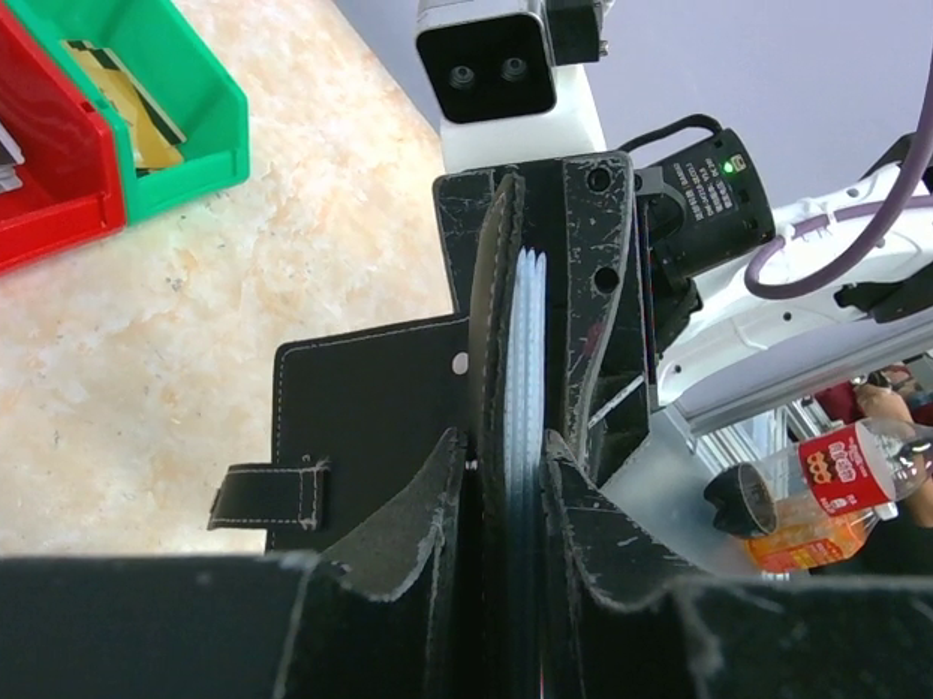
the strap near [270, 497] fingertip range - 9.5 cm
